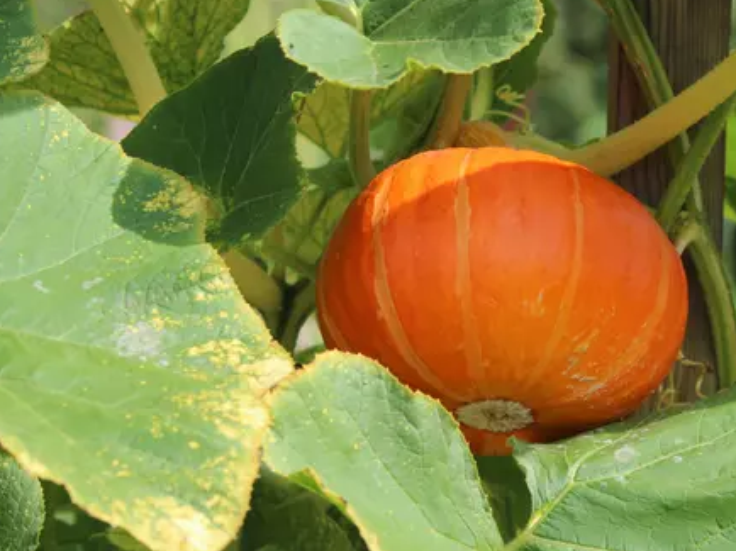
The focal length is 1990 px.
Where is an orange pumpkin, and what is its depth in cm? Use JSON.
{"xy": [507, 290], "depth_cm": 83.6}
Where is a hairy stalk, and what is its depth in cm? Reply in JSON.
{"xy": [709, 82], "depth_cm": 87.6}
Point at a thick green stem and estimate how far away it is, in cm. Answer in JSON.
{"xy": [684, 160], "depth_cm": 94.0}
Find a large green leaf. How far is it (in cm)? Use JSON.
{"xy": [643, 495], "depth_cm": 81.0}
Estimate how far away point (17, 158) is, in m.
0.775
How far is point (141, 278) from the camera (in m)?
0.752
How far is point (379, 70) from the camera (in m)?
0.768
